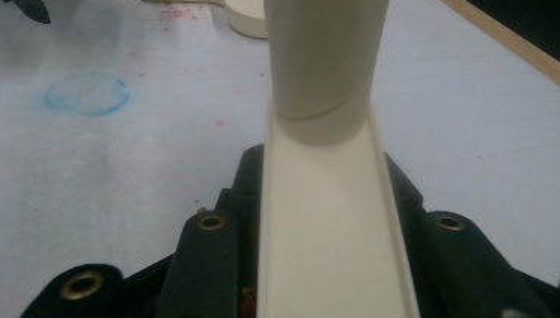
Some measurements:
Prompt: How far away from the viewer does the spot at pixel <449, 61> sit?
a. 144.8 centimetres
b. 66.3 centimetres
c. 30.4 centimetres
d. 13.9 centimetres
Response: c.

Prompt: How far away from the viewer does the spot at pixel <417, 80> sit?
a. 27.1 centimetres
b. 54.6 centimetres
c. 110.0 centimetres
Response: a.

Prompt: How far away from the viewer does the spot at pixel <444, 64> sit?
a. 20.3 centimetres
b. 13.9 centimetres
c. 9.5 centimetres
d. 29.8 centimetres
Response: d.

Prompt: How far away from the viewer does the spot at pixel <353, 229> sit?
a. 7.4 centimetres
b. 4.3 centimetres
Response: a.

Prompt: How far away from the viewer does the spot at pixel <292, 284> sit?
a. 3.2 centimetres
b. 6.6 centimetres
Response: b.

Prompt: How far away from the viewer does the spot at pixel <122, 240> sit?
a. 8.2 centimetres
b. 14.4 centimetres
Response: b.

